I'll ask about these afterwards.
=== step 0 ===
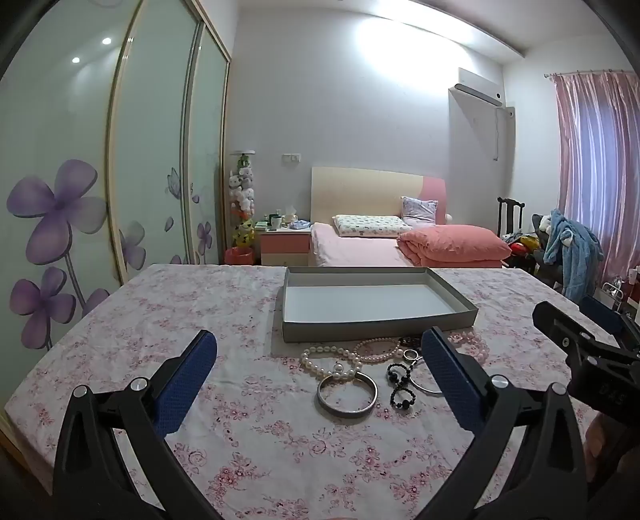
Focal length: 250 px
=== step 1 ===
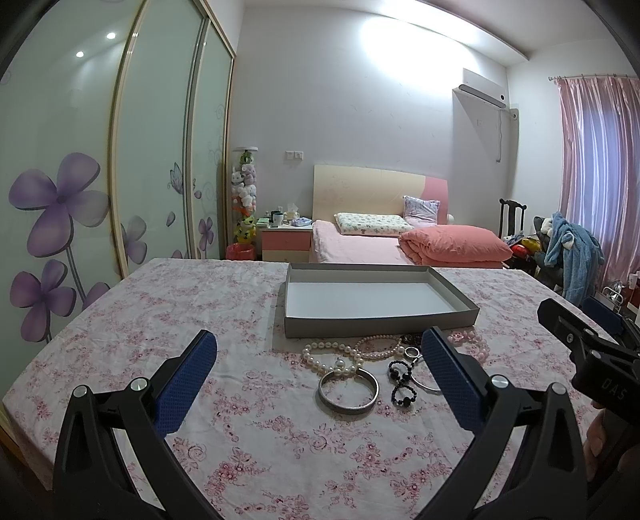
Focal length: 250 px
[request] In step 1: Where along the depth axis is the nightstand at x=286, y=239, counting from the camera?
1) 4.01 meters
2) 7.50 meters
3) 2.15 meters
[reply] 3
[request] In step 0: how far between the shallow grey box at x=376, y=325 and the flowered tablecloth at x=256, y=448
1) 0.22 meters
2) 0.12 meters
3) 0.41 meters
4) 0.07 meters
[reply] 1
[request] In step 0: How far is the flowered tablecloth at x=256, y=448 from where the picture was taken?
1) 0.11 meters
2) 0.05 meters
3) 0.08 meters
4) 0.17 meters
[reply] 4
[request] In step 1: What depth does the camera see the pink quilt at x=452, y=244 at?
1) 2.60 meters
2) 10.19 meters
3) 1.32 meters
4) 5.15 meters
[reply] 3
